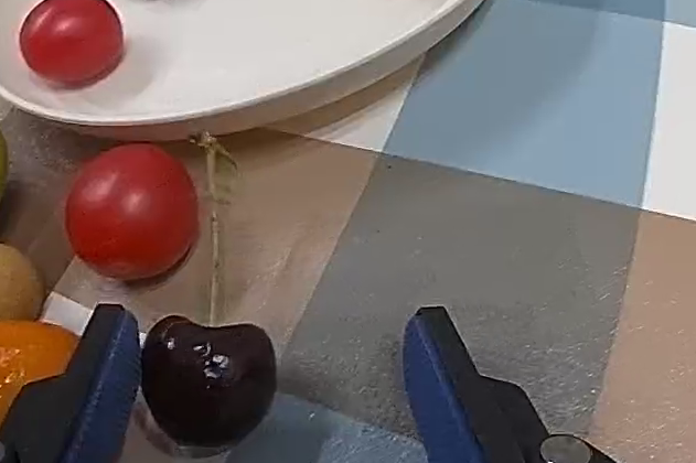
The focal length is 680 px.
Q: With the white plate at <284, 21> as the goal, is the required motion of the red tomato at <130, 205> to the left or to the right in the image?
A: right
Q: Tell me which way the dark cherry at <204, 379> should move sideways to be centred in the frame.
A: right
Q: Does the red tomato at <130, 205> have a width smaller than 2 inches? (Y/N)
A: Y
Q: From the white plate at <284, 21>, is the red tomato at <130, 205> down or up in the frame?
A: down
